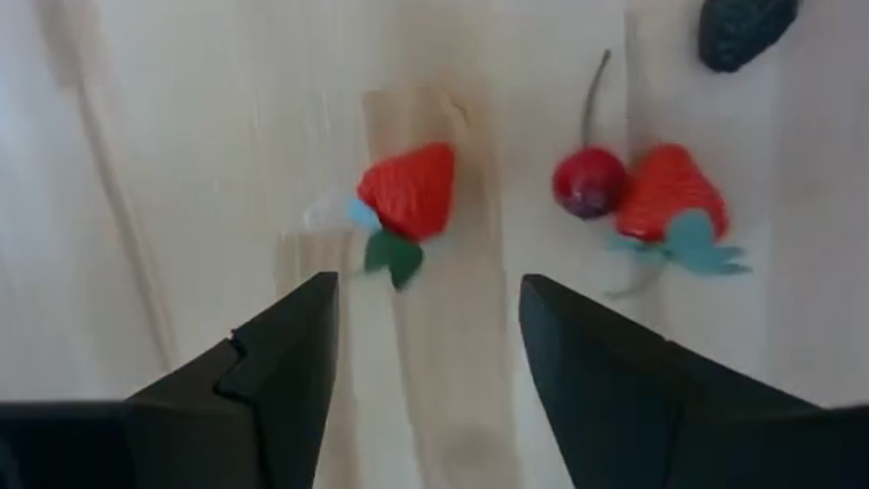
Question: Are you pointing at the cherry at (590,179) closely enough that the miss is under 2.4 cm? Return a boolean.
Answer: False

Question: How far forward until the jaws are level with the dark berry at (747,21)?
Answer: Along where the gripper points, the separation between its tips and the dark berry at (747,21) is 6 cm.

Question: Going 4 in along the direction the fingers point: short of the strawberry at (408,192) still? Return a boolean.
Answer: False

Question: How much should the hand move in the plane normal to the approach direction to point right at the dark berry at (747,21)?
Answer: The sideways and vertical offset from the gripper's axis to the dark berry at (747,21) is 10 cm to the right and 5 cm up.

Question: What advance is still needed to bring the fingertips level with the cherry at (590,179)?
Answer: To be level with the cherry at (590,179), the gripper must still advance 6 cm.

